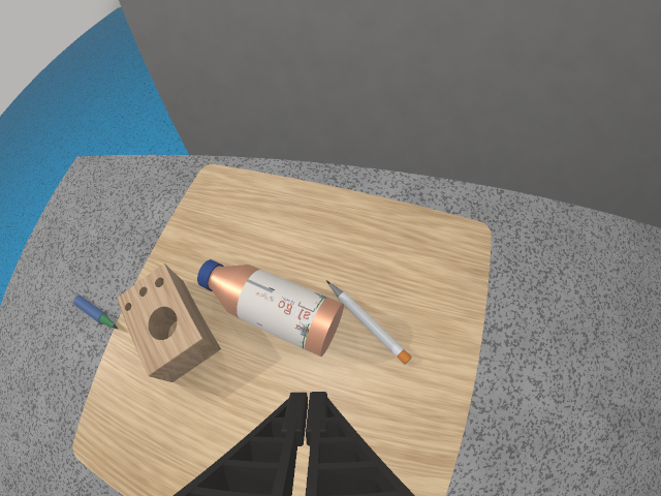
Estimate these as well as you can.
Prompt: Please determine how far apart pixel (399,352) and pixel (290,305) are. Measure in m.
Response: 0.111 metres.

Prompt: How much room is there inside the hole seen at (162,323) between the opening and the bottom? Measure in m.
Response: 0.041 metres.

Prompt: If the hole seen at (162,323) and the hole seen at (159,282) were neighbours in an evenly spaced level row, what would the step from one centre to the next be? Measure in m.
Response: 0.043 metres.

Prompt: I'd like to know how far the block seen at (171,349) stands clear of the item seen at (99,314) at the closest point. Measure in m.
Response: 0.033 metres.

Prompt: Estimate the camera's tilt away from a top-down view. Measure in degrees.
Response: 29 deg.

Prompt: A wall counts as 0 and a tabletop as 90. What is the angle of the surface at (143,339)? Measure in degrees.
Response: 90 deg.

